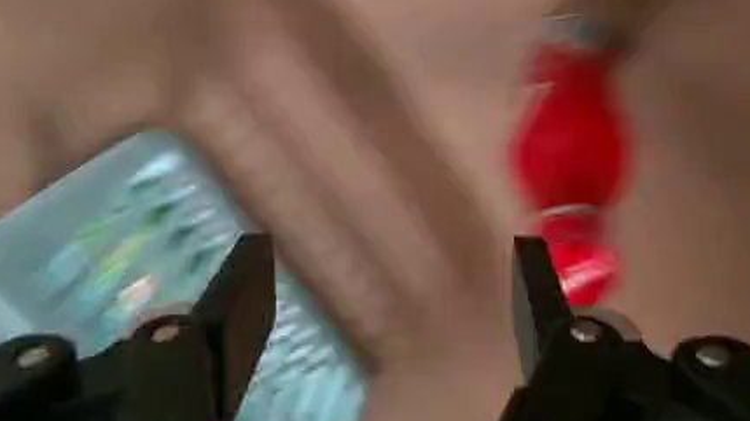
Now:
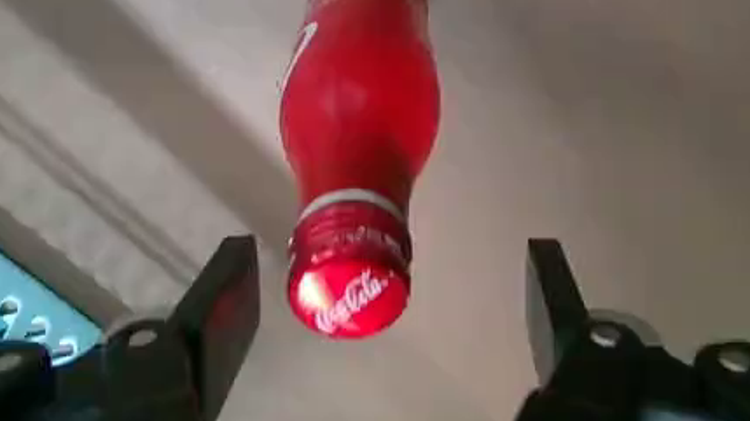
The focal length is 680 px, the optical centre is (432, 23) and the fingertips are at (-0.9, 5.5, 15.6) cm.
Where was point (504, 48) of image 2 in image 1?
[686, 123]
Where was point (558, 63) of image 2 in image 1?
[734, 142]
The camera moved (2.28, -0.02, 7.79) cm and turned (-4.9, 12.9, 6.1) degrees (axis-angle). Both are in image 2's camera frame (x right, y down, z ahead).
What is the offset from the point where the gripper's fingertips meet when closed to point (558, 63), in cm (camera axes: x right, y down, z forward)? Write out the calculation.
In image 1: (734, 142)
Lens distortion: small, but the shift is too small to rely on once the turn is undone
Depth by eye ≈ 34.1 cm
Right of the camera = (x - centre x) · depth / focal length = (558 - 432) · 34.1 / 680 = 6.3 cm
Down from the camera = (y - centre y) · depth / focal length = (63 - 23) · 34.1 / 680 = 2.0 cm
Offset = (right, down, depth) - fingertips = (6.3, 2.0, 34.1) - (-0.9, 5.5, 15.6) = (7.2, -3.5, 18.5) cm
Would the fingertips close on that exact spot? no
